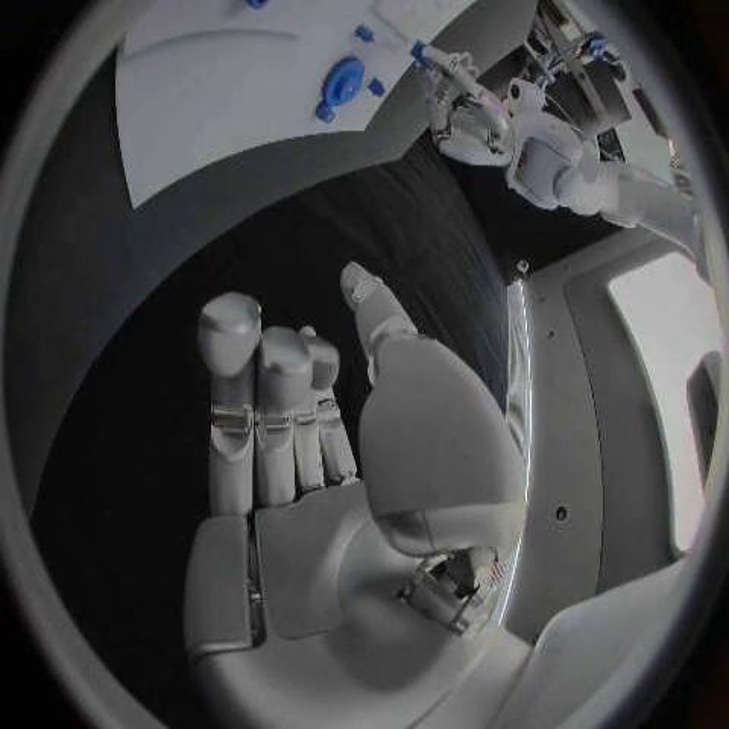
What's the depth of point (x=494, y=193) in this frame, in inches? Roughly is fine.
73 inches
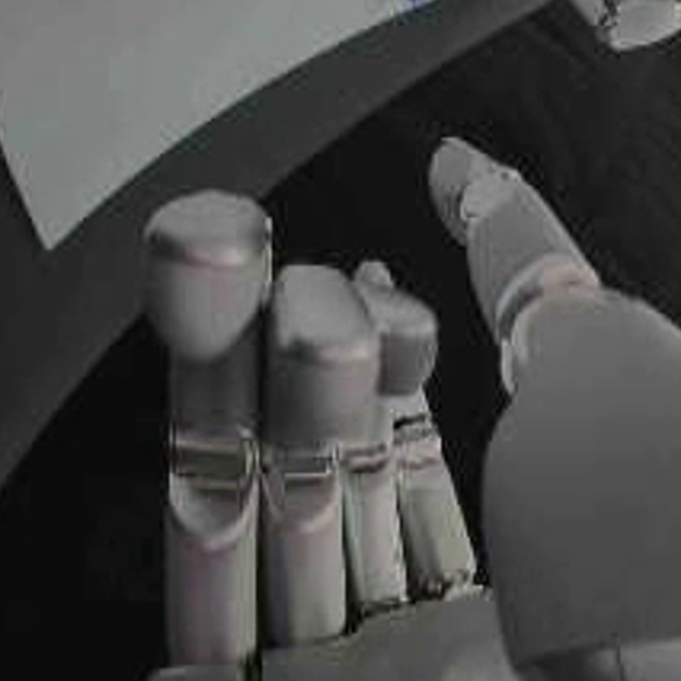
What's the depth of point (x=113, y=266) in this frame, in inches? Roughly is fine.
10 inches
